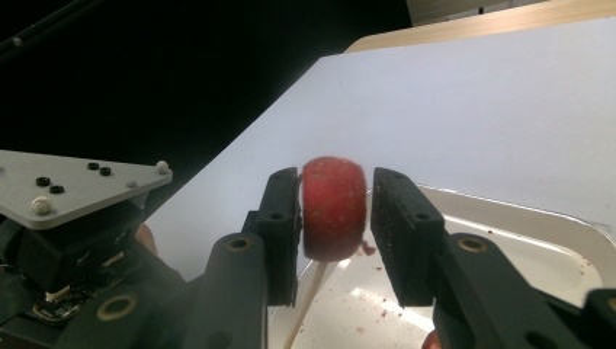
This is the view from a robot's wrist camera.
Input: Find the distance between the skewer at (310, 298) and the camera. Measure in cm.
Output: 21.6
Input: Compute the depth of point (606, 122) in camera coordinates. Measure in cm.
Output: 20.3
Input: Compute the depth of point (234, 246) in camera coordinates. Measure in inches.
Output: 2.8
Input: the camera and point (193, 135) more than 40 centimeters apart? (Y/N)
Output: Y
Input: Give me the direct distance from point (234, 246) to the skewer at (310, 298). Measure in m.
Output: 0.162
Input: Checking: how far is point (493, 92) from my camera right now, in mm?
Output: 279
